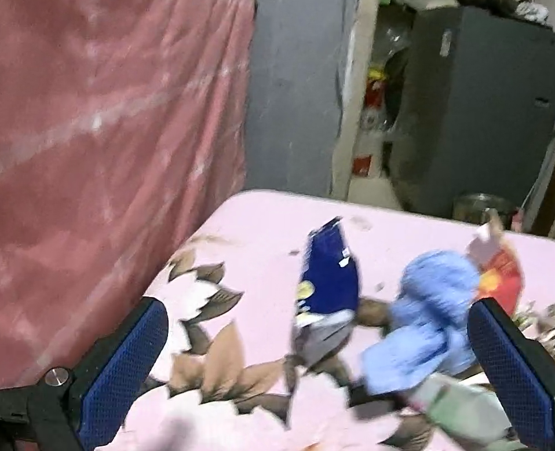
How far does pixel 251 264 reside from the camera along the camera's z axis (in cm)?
28.7

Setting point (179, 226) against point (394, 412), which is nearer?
point (394, 412)

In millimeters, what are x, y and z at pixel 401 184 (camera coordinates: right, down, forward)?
(533, -174, 1456)

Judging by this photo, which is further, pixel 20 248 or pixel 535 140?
pixel 535 140

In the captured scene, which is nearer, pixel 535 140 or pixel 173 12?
pixel 173 12

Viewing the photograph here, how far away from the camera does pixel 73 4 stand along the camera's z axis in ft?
0.480

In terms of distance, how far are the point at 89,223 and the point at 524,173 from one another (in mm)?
1389

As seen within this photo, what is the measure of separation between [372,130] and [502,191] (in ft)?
2.309

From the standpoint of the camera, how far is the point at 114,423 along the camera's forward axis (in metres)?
0.072

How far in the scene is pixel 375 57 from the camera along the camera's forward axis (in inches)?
65.45

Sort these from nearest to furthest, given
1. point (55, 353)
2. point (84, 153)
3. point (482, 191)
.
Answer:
point (55, 353) < point (84, 153) < point (482, 191)

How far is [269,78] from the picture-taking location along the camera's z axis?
2.328ft

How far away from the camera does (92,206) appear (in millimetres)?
209

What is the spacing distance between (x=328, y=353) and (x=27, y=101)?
0.731 feet

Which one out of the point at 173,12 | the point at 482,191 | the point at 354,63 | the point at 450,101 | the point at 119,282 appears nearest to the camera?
the point at 119,282

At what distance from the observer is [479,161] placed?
1.102 metres

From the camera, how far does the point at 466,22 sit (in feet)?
2.860

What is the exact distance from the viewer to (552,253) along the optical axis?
0.329m

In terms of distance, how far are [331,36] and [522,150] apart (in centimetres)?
89.8

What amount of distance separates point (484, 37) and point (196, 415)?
1.230m

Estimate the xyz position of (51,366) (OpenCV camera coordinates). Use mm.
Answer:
(-130, 82, 162)

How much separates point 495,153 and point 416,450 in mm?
1222

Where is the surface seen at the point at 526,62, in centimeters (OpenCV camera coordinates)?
(84.7, -55.2, 90.6)
